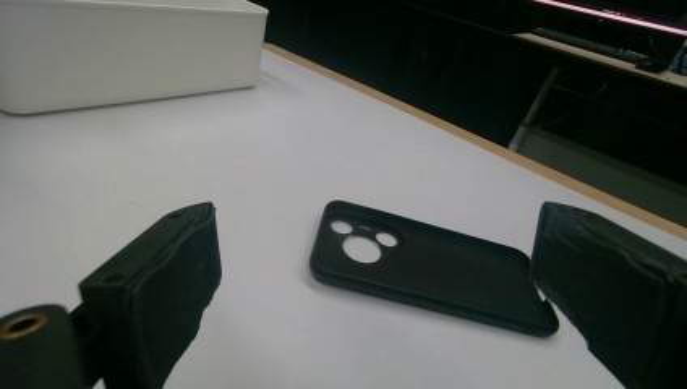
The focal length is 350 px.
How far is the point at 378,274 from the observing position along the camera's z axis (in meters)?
0.233

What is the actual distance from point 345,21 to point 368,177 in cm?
145.7

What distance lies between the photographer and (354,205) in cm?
28.9

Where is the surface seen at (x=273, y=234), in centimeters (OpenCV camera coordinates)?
(-4.9, 2.8, 24.9)

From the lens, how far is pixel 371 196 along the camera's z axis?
12.40 inches

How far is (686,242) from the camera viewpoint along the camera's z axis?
37.0 centimetres

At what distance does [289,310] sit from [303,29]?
1.629 metres

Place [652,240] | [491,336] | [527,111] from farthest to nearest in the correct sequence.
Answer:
1. [527,111]
2. [652,240]
3. [491,336]

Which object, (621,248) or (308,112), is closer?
(621,248)

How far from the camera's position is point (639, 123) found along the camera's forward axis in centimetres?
152.9

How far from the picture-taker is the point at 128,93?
35.0 cm

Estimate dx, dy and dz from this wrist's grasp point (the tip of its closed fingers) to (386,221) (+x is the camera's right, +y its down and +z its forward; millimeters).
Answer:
(26, 15, 169)

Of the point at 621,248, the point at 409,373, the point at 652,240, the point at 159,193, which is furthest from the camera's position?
the point at 652,240

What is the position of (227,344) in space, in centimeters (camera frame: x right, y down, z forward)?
(-5.8, 7.6, 17.7)

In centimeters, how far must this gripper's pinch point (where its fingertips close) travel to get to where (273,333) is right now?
11.1

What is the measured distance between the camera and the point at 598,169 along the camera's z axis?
1.532m

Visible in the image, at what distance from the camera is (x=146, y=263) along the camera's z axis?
6.2 centimetres

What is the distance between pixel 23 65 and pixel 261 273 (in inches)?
10.29

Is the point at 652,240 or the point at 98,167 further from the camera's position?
the point at 652,240

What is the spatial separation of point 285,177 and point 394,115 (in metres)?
0.244

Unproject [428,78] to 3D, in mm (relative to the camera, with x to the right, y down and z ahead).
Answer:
(409, -551, 1676)

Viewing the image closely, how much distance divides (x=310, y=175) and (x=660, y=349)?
0.277 metres

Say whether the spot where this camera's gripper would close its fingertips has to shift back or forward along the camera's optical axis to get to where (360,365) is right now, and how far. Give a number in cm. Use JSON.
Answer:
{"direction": "forward", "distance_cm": 7.1}

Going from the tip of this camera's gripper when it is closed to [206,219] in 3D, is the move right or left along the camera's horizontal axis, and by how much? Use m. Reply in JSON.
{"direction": "left", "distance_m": 0.041}

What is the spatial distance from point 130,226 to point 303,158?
165mm

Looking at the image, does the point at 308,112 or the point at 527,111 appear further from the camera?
the point at 527,111

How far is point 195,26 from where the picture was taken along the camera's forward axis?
0.362m
